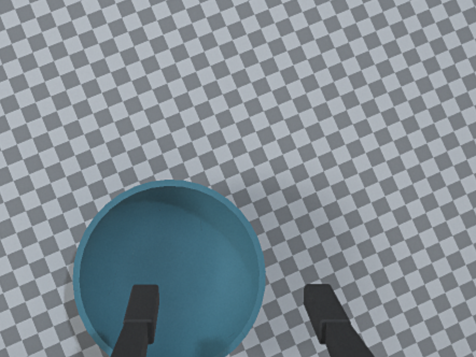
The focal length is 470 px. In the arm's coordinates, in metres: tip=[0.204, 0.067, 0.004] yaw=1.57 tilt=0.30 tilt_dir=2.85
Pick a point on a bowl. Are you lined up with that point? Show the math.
Bowl: at (185, 266)
Going straight down, the gripper lands at: (201, 248)
Offset right in the image ≈ -0.009 m
Offset up in the image ≈ -0.008 m
Image right, in the arm's axes = (cos(yaw), sin(yaw)) = (cos(1.57), sin(1.57)) = (0.001, 1.000)
Image up, in the arm's axes = (-sin(yaw), cos(yaw)) = (-1.000, 0.001)
Move = offset right × image right + offset up × image up = -0.009 × (0.001, 1.000) + (-0.008) × (-1.000, 0.001) = (0.008, -0.009) m
Goal = tip + move = (0.204, 0.067) + (0.008, -0.009) = (0.212, 0.058) m
Distance to move = √(0.008² + (-0.009)²) = 0.012 m
Lined up (within 0.02 m)? 0.012 < 0.02, so yes
